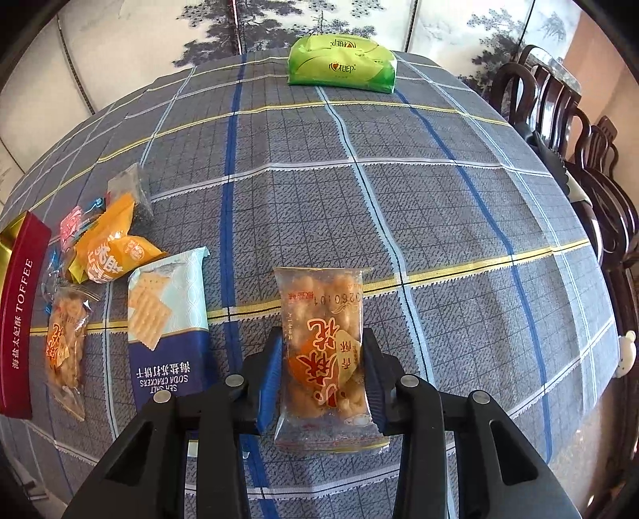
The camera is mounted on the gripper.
distance camera to the green tissue pack at (342, 66) (mm): 215
viewer distance to the soda cracker pack at (168, 319) (mm): 115
extra depth of the spot at (299, 147) over the spot at (241, 426) (mm): 129
Distance (the soda cracker pack at (168, 319), the green tissue pack at (342, 66)) (mm): 306
the grey packet at (131, 188) rearward offset from the spot at (273, 337) (mm): 31
the spot at (360, 289) camera depth (mm): 121
the spot at (323, 256) depth estimate (mm): 150
